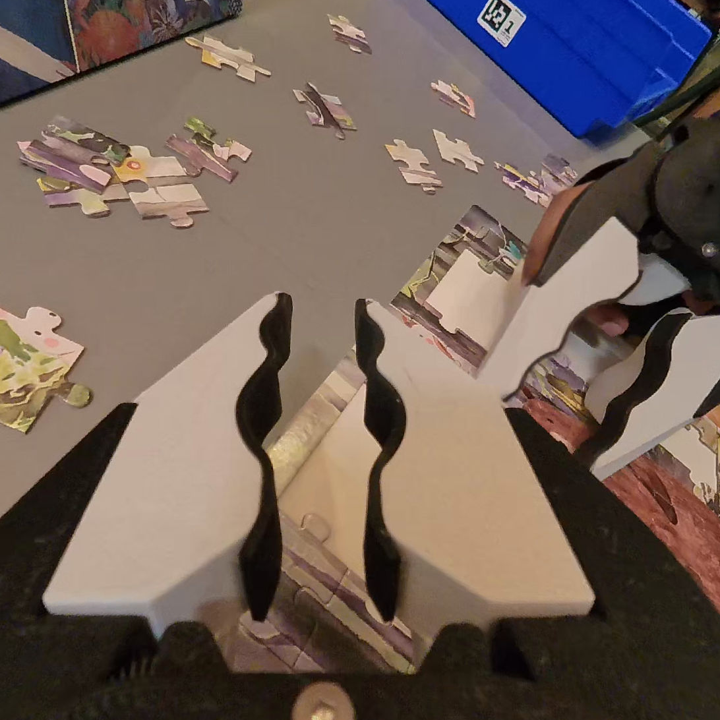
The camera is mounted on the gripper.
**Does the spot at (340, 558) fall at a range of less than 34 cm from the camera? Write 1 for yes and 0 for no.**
1

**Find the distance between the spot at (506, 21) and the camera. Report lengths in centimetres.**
50.4

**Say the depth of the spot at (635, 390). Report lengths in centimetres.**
22.9

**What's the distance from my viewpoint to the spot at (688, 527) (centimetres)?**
26.8

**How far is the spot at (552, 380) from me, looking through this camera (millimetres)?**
281

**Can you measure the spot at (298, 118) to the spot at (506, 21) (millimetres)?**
317

